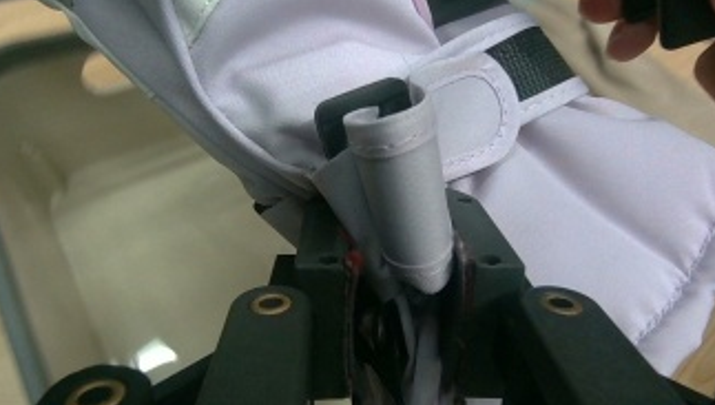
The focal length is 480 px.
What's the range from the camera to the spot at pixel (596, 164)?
11.9 cm.

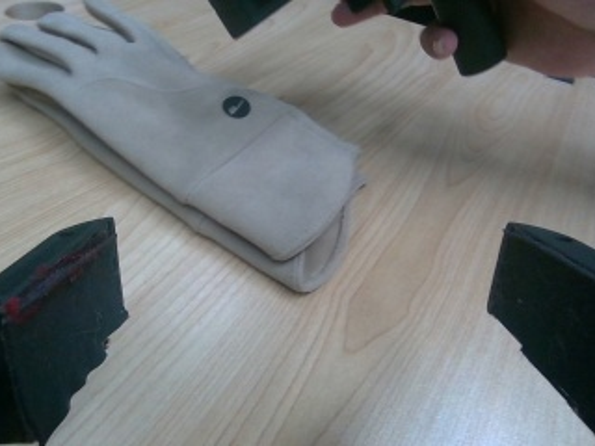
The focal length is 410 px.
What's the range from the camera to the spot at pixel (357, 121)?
27.8 cm.

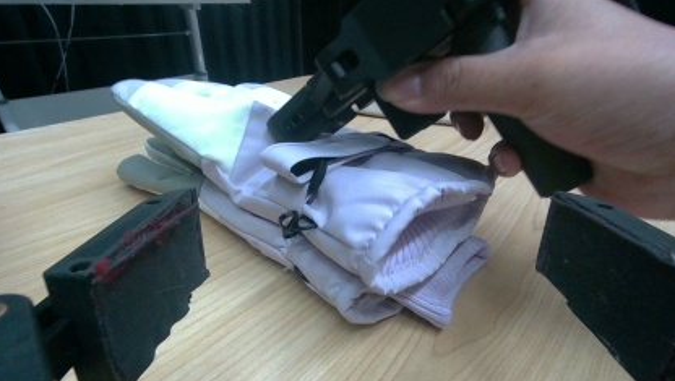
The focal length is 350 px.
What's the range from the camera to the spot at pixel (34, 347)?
4.8 cm.

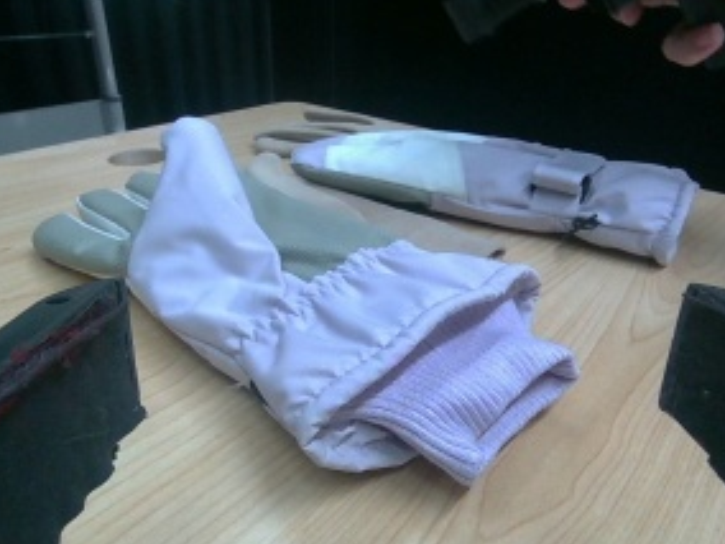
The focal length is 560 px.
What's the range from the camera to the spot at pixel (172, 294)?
21.4 cm.

